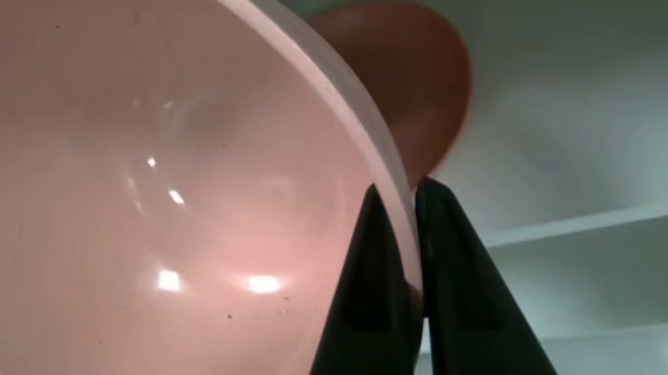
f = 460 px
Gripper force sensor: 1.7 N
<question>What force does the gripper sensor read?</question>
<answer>1.7 N</answer>
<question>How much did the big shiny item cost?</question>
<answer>I can't tell its price from the photo.</answer>
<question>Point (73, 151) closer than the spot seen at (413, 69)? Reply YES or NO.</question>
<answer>YES</answer>
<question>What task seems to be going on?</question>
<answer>Handling a dish by its rim</answer>
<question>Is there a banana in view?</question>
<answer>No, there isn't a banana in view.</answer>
